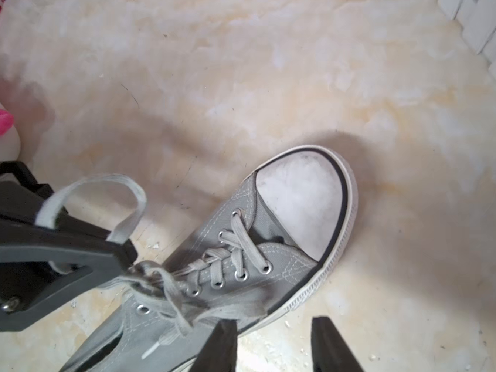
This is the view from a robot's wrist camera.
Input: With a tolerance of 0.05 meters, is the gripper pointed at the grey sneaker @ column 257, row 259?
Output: yes
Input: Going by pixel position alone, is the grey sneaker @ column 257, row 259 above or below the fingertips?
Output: above
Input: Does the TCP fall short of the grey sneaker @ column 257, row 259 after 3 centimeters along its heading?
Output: yes
